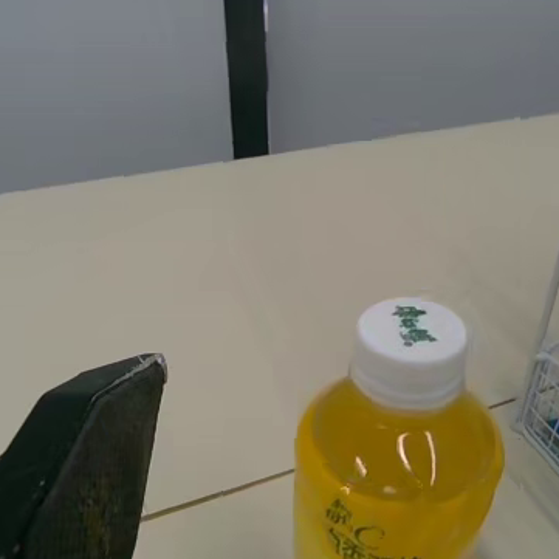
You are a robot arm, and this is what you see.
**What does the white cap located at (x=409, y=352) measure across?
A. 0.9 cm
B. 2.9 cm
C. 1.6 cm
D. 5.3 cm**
B

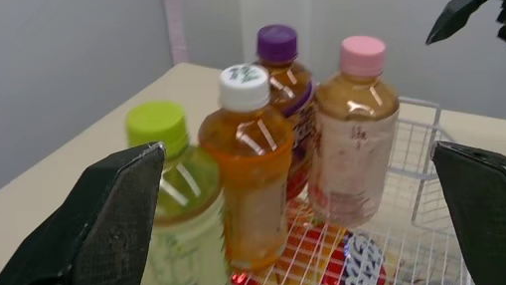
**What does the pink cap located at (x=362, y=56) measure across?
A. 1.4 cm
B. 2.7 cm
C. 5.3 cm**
B

